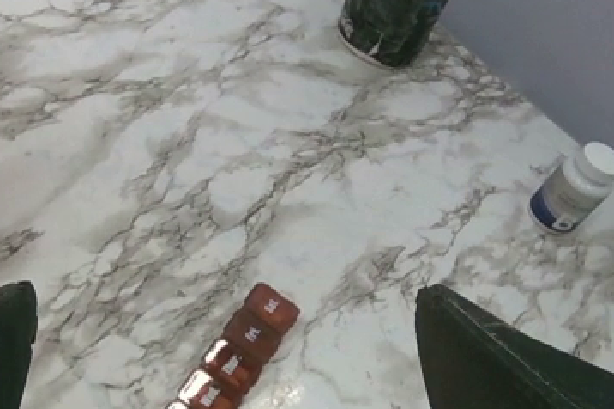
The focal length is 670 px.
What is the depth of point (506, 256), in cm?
62.0
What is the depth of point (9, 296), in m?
0.135
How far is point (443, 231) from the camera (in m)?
0.621
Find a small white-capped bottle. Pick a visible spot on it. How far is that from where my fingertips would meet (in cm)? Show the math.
Where the fingertips would meet: at (224, 301), depth ≈ 14.9 cm
Small white-capped bottle: at (585, 177), depth ≈ 60.0 cm
Forward = object depth - fingertip depth = 60.0 - 14.9 = 45.1 cm
Right of the fingertips ≈ 30.5 cm
Down from the fingertips ≈ -5.3 cm
Distance = √(forward² + right² + down²) = √(45.1² + 30.5² + (-5.3)²) = 54.7 cm
